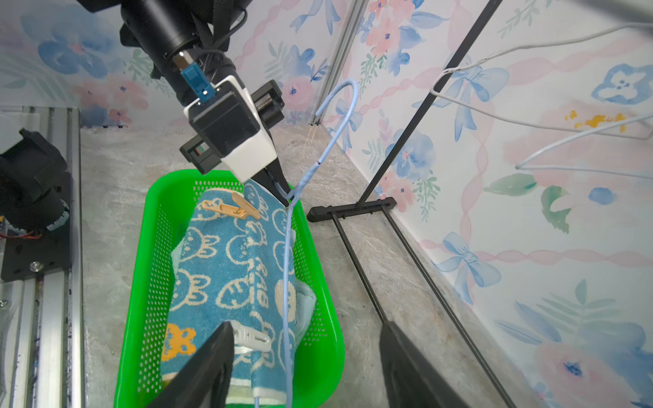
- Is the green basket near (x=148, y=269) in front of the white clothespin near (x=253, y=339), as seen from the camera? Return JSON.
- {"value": false}
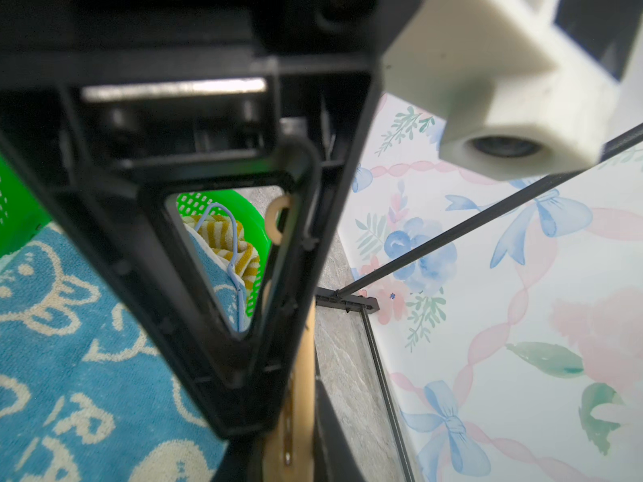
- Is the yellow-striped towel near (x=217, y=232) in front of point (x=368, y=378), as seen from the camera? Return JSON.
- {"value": true}
